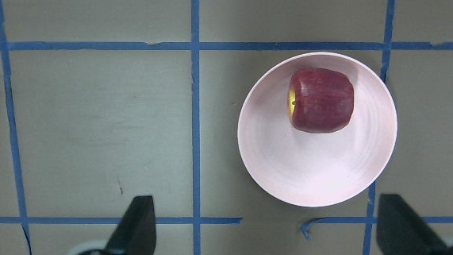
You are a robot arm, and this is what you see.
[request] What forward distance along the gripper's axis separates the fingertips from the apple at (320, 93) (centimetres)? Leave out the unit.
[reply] 24.6
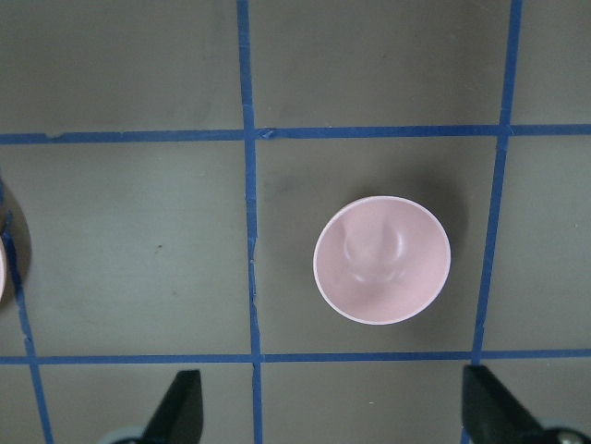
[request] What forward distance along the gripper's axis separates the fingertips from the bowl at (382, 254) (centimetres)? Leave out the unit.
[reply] 26.5
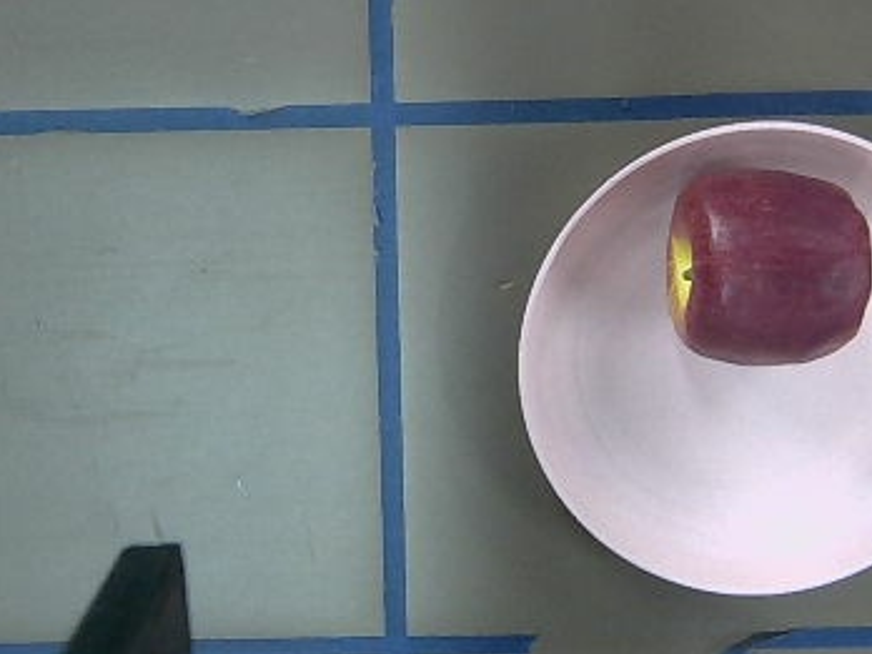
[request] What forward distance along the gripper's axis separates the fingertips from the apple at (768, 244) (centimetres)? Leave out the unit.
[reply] 26.5
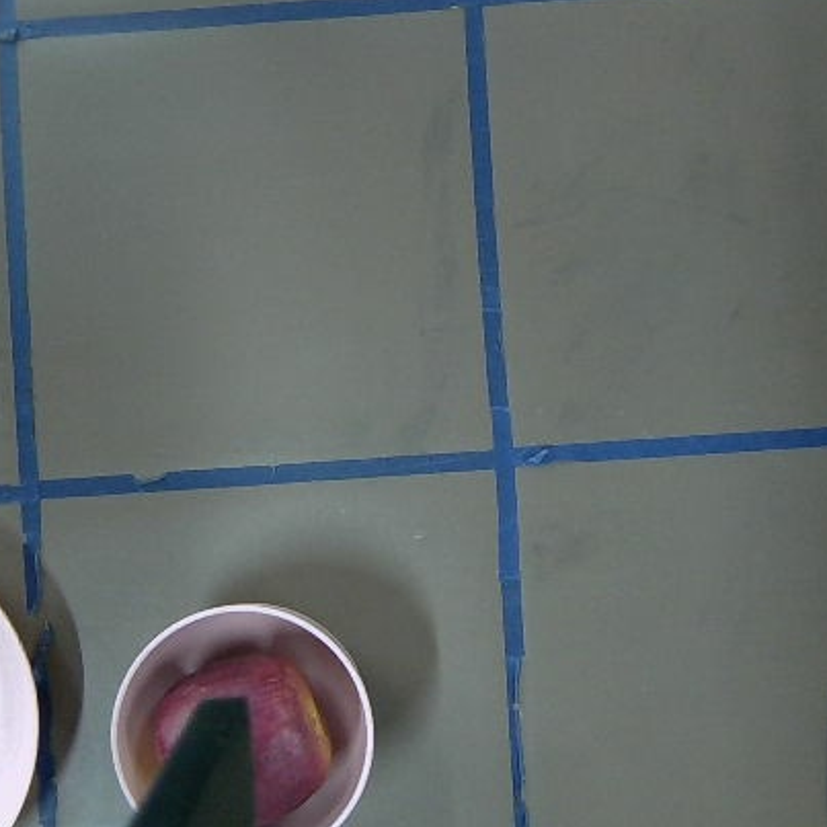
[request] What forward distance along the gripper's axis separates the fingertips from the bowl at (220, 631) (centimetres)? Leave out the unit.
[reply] 29.7
